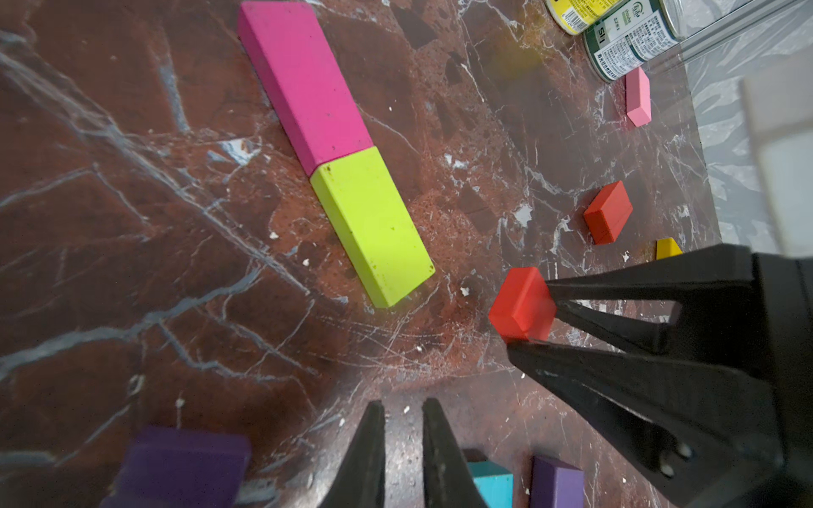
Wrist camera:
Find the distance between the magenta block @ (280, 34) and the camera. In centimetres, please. Estimated at 10.9 centimetres.
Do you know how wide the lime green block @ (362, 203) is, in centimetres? Somewhere near 3.1 centimetres.
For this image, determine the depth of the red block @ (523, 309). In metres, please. It's 0.129 metres away.
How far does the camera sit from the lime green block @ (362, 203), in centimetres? Estimated at 11.6 centimetres.
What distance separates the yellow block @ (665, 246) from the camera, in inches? Maybe 12.5 inches.
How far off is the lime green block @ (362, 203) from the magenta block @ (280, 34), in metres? It comes to 0.067 metres.
